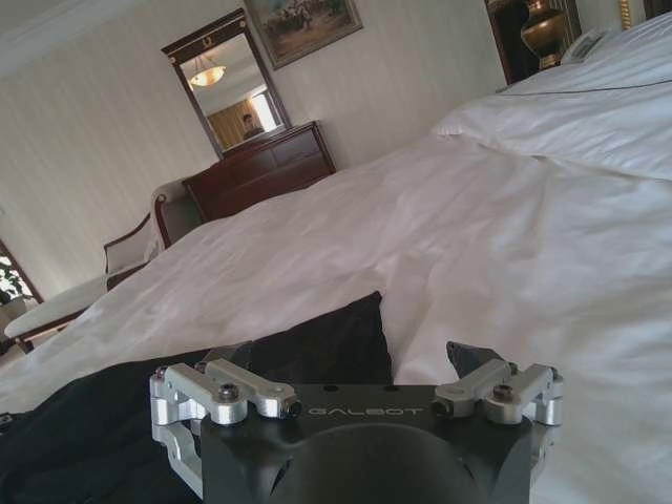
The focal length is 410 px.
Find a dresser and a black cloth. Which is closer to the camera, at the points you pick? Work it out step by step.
Dresser: pixel (278, 165), depth ≈ 320.3 cm
Black cloth: pixel (82, 446), depth ≈ 38.9 cm
Depths: 38.9 < 320.3
Answer: black cloth
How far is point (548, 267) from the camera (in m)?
0.365
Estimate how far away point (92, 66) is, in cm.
344.5
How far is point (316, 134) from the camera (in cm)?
312.7
